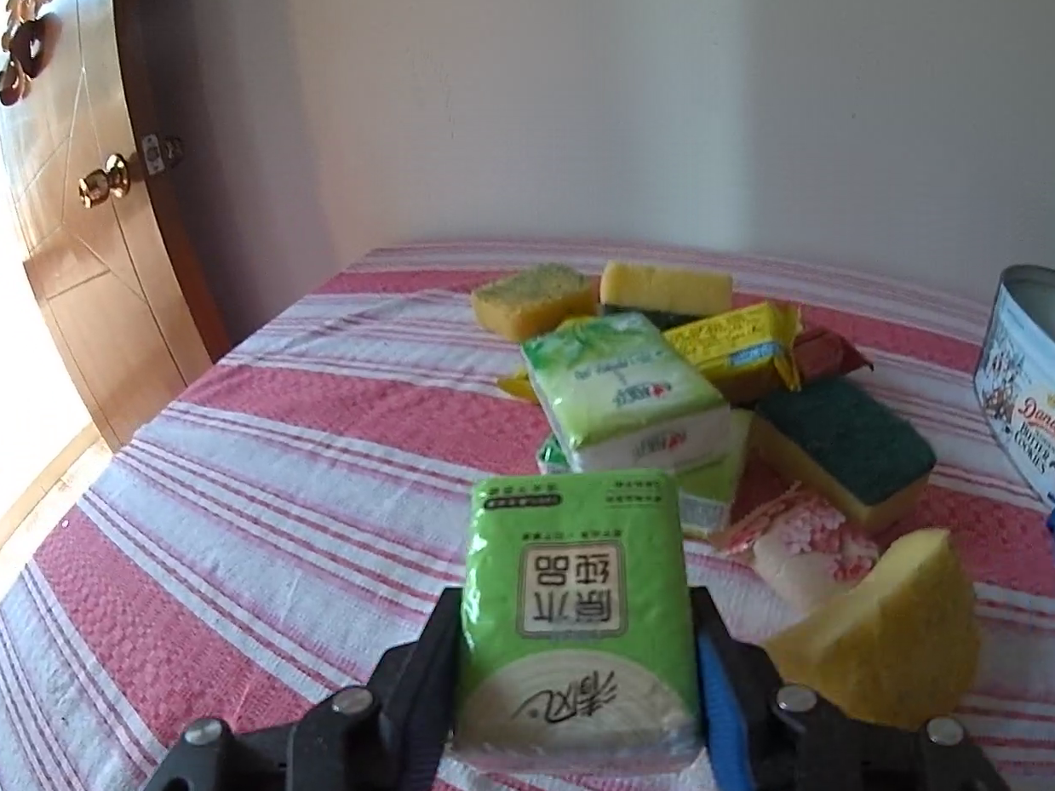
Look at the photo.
Operator: Between the yellow sponge and the striped bench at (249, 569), which is further from where the shot was taken? Tell me briefly.
Robot: My answer is the striped bench.
Operator: how wide is the green tissue pack, more than 9 centimetres?
Robot: no
Operator: What is the direct line distance between the striped bench and the green tissue pack at (578, 610)? Tell me briefly.
Robot: ~15.8 centimetres
